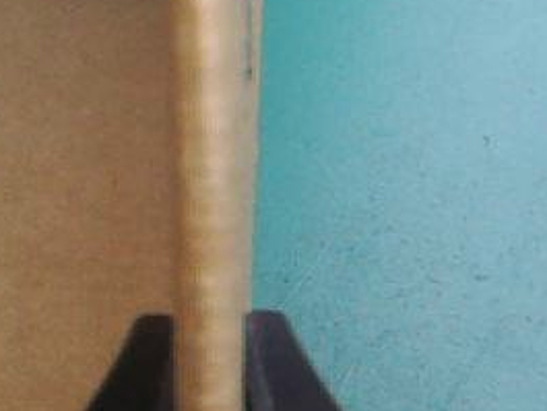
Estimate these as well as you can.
the spot at pixel (465, 356) depth (from camera): 18 inches.
the spot at pixel (428, 36) ↔ the spot at pixel (465, 356) distance: 6 inches.
the spot at pixel (314, 127) range from camera: 20 inches.
sensor-to-spot at pixel (446, 89) distance: 20 inches.
nearer of the spot at pixel (298, 393) and the spot at pixel (448, 19): The spot at pixel (298, 393).
